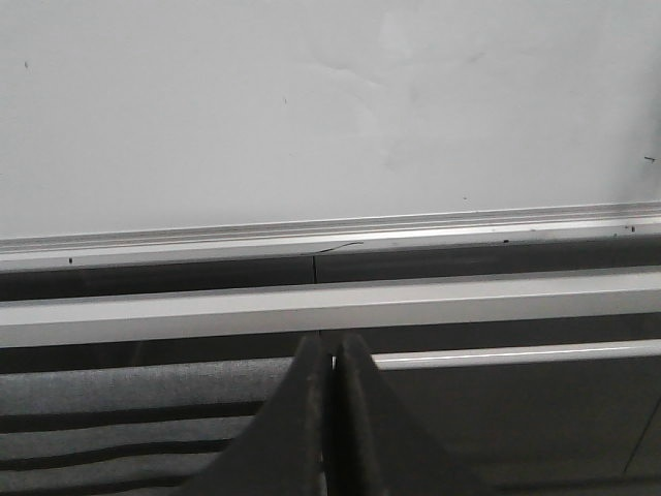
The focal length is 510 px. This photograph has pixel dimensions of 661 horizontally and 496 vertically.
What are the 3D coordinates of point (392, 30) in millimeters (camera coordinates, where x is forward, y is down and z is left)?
(206, -79, -25)

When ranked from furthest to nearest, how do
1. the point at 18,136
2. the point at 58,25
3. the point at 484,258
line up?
the point at 484,258
the point at 18,136
the point at 58,25

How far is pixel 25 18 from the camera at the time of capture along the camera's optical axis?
20.0 centimetres

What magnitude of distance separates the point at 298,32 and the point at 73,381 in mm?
252

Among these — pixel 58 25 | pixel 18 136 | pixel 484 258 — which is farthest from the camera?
pixel 484 258

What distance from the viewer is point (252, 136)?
230 mm

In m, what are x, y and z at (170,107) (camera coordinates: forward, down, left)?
(0.222, -0.052, 0.070)

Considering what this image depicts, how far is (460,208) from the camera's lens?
0.837ft

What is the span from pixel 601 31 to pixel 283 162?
14.4cm

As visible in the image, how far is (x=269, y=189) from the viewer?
246 mm

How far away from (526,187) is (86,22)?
206 mm

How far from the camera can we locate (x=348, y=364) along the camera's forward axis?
9.7 centimetres

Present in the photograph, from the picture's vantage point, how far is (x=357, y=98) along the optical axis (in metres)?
0.221

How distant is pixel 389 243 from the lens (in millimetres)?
262

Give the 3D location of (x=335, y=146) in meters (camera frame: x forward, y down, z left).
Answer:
(0.234, -0.037, -0.002)

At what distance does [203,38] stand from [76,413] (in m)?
0.258

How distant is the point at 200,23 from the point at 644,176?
0.704ft

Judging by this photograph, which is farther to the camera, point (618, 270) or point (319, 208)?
point (618, 270)

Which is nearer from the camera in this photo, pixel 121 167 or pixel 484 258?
pixel 121 167

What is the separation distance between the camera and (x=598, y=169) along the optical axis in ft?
0.803

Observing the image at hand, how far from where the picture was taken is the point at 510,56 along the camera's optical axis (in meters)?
0.213

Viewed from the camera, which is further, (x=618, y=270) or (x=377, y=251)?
(x=618, y=270)

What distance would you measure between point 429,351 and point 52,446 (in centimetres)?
26.2
